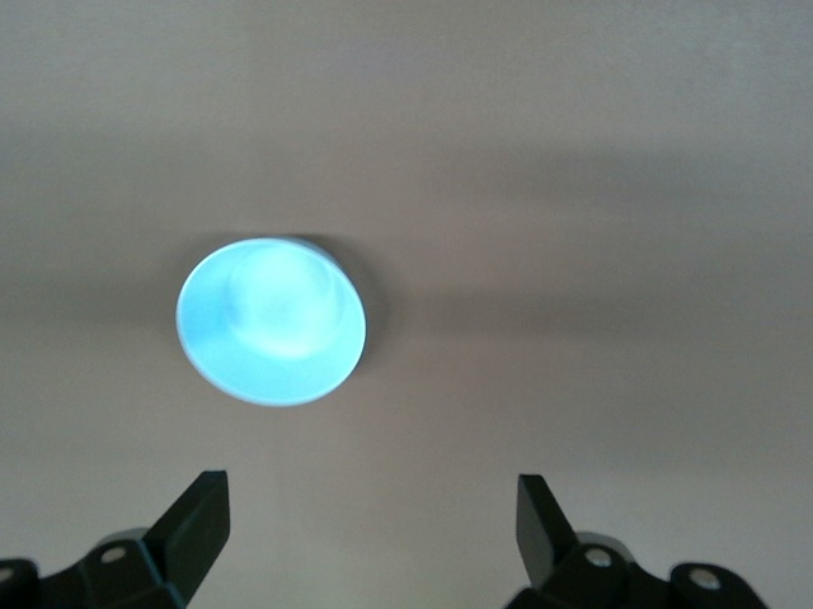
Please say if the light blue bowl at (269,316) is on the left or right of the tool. left
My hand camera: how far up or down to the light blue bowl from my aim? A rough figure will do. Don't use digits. up three centimetres
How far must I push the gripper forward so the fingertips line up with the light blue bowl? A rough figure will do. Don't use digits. twenty centimetres
